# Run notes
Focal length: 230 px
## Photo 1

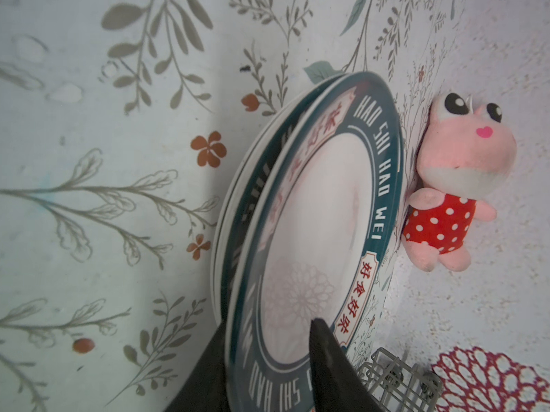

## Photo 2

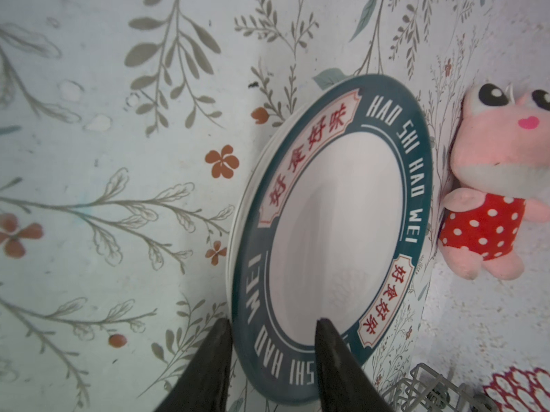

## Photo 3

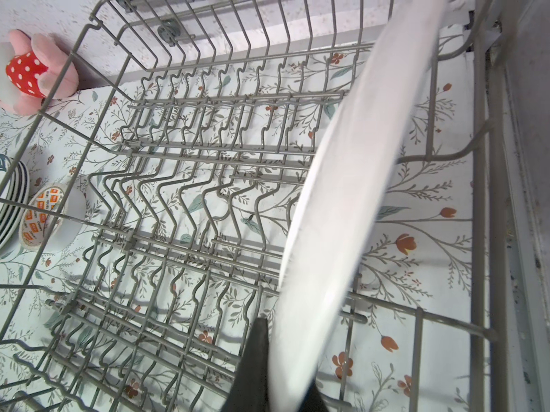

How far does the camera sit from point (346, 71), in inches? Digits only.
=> 9.9
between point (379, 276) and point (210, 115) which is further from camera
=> point (210, 115)
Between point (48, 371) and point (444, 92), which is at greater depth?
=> point (48, 371)
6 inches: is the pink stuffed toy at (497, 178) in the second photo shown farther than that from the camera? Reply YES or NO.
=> YES.
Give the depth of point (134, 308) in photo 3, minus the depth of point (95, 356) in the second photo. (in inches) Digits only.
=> 6.0
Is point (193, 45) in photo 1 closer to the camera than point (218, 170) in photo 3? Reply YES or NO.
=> YES.
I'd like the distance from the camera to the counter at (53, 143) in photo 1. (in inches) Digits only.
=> 2.8
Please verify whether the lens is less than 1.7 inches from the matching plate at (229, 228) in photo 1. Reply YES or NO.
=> NO.
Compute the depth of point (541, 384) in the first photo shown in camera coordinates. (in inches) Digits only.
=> 11.7
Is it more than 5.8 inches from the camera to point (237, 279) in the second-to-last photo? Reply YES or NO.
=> NO.
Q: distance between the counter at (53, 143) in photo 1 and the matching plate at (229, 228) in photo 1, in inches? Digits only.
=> 2.4
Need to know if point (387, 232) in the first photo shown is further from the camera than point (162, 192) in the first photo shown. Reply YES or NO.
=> YES.
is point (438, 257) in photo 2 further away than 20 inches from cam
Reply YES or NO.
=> NO.
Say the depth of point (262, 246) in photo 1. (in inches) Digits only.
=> 3.4
